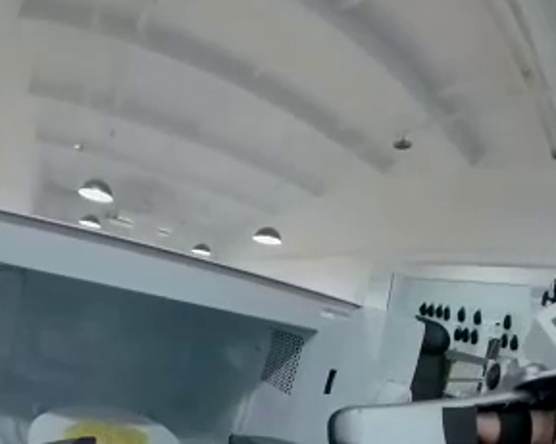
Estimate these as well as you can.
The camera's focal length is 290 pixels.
[request] Estimate the camera's range to the spot at pixel x=233, y=360.
[reply] Around 329 mm
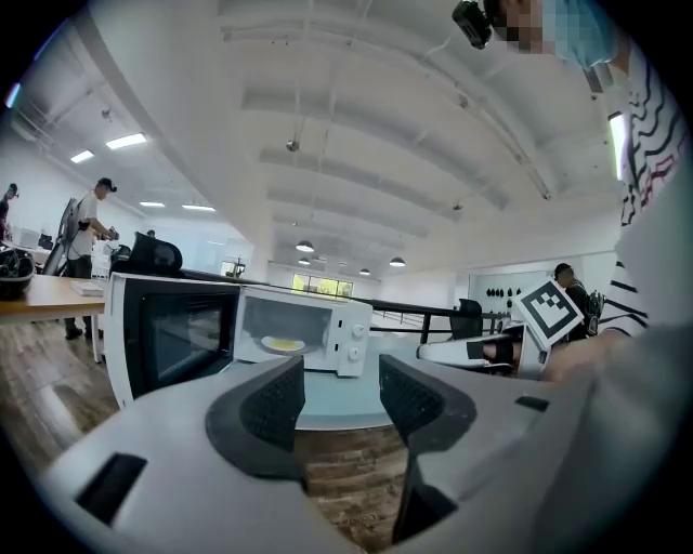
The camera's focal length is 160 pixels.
[request] Estimate the camera's range to the spot at pixel x=203, y=320.
[reply] Around 292 mm
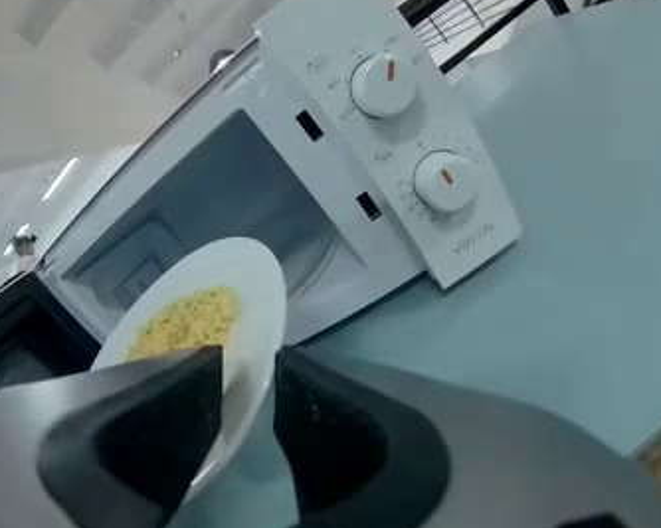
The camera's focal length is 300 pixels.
[request] Estimate the camera's range to the spot at pixel x=327, y=169.
[reply] Around 226 mm
